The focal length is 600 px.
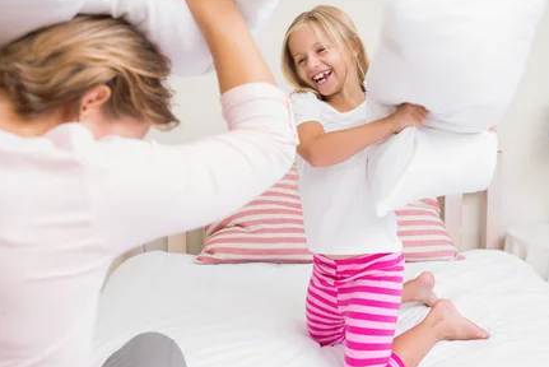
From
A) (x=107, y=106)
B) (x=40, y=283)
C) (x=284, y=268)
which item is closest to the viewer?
(x=40, y=283)

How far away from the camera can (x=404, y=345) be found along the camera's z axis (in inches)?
48.8

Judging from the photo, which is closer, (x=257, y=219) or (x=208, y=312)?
(x=208, y=312)

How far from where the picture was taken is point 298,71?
1.39 metres

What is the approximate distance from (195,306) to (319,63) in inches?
25.3

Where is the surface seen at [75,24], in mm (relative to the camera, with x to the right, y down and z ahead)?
(-194, -155, 593)

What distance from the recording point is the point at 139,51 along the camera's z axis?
616 mm

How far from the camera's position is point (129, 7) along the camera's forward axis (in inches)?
24.1

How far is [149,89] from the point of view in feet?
2.01

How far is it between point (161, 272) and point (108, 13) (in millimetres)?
1205

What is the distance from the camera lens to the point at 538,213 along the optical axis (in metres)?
2.23

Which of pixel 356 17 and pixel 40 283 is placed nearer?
pixel 40 283

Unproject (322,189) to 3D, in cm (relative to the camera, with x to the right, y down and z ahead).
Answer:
(10, 1, 128)

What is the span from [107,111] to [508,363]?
887mm

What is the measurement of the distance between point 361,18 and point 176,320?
50.2 inches

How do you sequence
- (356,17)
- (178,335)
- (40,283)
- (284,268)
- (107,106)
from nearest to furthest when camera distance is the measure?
(40,283)
(107,106)
(178,335)
(284,268)
(356,17)

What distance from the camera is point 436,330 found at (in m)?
1.27

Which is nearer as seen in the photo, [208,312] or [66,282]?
[66,282]

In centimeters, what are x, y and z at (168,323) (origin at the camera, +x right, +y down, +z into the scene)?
(-23, 31, 135)

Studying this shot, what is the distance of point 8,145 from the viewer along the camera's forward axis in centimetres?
48

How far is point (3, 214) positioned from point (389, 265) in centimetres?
90

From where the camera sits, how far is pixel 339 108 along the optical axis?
1.39m

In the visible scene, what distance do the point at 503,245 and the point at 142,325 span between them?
144 centimetres
